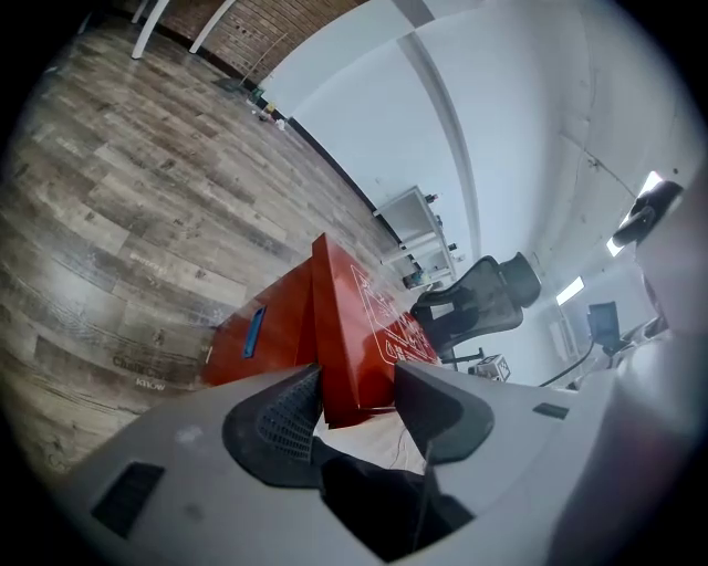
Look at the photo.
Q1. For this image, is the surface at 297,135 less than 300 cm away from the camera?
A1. Yes.

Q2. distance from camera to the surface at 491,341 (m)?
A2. 2.405

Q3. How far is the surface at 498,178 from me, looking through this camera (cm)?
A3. 171.8

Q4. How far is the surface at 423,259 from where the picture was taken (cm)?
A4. 332.3

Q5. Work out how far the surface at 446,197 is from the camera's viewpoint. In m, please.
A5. 2.135

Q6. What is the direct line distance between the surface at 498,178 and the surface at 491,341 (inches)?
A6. 103.9

